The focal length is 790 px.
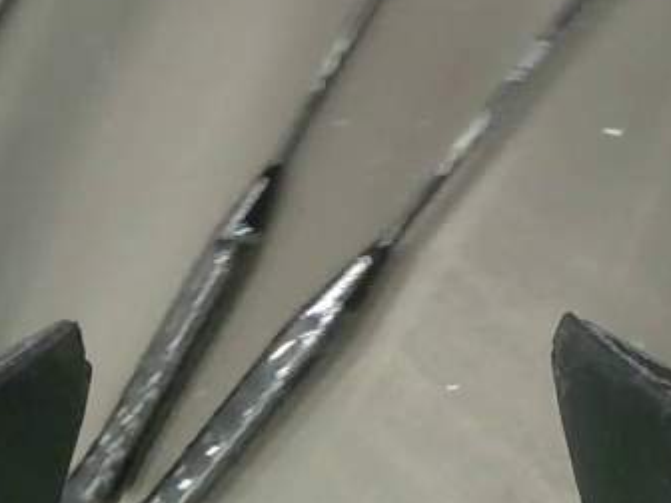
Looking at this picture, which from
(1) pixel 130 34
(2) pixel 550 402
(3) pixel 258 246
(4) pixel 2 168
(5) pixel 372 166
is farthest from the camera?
(4) pixel 2 168

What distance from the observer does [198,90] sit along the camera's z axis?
0.43 m

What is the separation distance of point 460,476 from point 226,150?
0.20m

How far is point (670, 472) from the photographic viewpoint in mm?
101

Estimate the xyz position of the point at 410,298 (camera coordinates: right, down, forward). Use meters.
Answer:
(0.033, 0.021, 0.350)

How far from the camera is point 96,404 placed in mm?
451

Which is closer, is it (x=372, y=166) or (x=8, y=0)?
(x=372, y=166)

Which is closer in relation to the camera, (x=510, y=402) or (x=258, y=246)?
(x=510, y=402)

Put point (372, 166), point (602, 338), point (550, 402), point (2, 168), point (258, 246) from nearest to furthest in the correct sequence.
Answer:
point (602, 338), point (550, 402), point (372, 166), point (258, 246), point (2, 168)

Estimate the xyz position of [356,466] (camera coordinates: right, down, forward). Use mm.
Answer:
(10, 97, 357)

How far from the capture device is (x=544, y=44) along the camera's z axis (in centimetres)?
32.4

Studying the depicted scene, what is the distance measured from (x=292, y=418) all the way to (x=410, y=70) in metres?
0.17

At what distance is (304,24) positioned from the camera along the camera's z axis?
0.40 meters

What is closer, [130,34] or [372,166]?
[372,166]

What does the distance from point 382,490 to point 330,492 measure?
0.090 feet

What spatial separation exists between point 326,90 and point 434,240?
0.10 metres

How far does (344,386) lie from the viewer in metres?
0.36

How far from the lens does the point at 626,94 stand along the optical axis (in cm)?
30.7

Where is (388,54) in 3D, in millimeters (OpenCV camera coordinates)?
(25, -93, 367)

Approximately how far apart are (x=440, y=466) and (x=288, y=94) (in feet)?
0.64

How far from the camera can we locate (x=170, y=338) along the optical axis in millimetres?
396

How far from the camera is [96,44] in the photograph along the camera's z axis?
48.2cm

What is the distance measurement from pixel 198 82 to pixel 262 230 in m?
0.10
